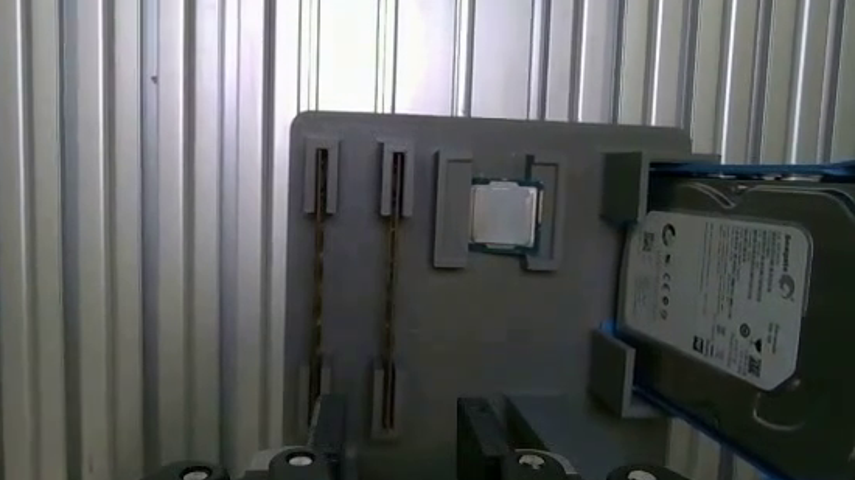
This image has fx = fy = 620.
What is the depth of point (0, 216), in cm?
30.8
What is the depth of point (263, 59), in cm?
30.8
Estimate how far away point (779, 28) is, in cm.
31.9
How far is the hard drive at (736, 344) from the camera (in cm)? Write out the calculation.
Real span ≈ 10.2 cm
Endpoints: (736, 177), (736, 448)
Span in the image = 448 − 177 = 271 px
Distance from the camera = focal length × real span / span in the image = 620 × 10.2 / 271 = 23.3 cm
